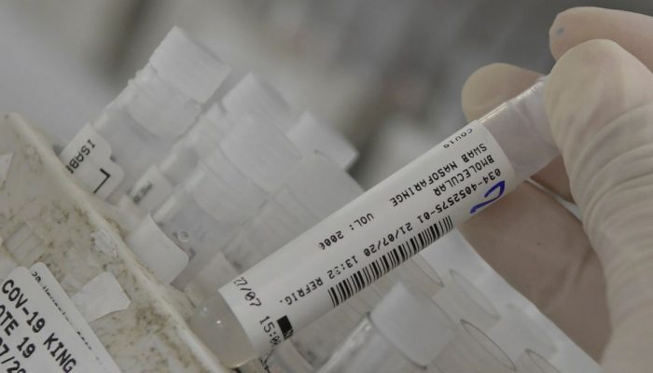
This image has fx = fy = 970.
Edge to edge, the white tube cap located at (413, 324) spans 13 millimetres.
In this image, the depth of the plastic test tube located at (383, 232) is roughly 163 millimetres.
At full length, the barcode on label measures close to 24 millimetres.
